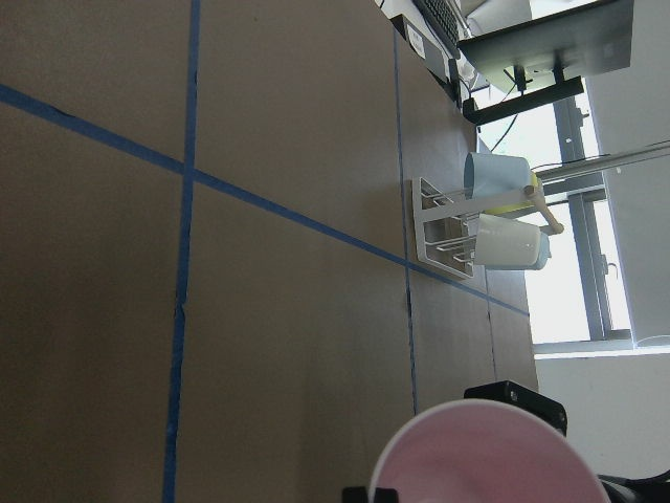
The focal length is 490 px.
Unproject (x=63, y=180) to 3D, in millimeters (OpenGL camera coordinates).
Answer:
(-159, 43, -285)

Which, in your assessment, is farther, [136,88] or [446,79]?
[446,79]

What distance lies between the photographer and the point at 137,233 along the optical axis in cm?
32.3

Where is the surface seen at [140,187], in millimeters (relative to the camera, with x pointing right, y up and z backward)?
(-132, 46, -330)

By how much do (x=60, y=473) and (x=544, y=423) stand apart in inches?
9.77

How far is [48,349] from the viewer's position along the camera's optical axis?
0.264 metres

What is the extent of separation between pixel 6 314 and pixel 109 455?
0.327ft

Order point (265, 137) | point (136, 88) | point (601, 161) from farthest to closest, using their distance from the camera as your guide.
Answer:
point (601, 161) > point (265, 137) > point (136, 88)

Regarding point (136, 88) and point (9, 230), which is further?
point (136, 88)

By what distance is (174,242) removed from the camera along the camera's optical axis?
347 mm

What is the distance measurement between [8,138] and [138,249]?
0.316ft

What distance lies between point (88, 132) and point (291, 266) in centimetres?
21.2

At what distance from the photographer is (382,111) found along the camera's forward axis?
70.1 cm

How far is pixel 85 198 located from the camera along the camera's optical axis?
0.295 meters

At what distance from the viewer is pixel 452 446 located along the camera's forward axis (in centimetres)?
24.1

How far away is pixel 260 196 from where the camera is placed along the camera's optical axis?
43.7 cm

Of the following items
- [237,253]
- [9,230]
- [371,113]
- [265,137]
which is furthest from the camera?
[371,113]

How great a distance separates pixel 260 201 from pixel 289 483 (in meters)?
0.243

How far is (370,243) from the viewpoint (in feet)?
1.978

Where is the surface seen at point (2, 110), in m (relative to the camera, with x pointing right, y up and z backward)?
(-0.180, 0.078, -0.262)

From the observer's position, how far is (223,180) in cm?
39.9

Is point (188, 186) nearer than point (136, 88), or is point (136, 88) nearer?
point (136, 88)

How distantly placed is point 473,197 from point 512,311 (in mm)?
575
